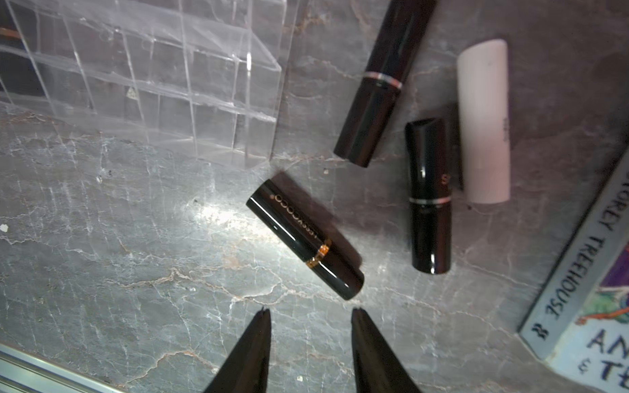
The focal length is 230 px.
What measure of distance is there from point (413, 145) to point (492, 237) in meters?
0.074

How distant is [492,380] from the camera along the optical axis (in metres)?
0.157

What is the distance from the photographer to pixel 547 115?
119 millimetres

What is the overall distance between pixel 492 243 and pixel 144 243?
0.745ft

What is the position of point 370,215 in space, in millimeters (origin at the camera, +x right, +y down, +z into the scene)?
(34, 11, 140)

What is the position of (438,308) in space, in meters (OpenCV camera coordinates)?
(0.079, 0.067, 0.149)

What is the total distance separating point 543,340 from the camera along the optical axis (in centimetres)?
13.1

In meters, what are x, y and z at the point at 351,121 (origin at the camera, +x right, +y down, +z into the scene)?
(0.018, -0.035, 0.113)

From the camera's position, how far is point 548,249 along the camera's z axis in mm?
134

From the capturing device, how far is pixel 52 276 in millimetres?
176

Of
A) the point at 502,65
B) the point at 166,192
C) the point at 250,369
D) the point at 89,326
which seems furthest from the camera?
the point at 89,326

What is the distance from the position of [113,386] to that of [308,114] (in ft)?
0.896

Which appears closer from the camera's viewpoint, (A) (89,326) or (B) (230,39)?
(B) (230,39)

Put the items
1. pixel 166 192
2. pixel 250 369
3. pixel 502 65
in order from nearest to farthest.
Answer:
pixel 250 369
pixel 502 65
pixel 166 192

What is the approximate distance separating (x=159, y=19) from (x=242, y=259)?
0.141 meters

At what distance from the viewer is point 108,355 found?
18.8 cm

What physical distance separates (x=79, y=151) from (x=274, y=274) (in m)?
0.153

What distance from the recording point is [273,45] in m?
0.123

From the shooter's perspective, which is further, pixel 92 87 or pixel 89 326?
pixel 89 326

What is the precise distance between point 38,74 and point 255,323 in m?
0.201

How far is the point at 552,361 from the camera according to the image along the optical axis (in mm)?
127

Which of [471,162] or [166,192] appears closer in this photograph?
[471,162]

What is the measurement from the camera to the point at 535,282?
0.456 feet
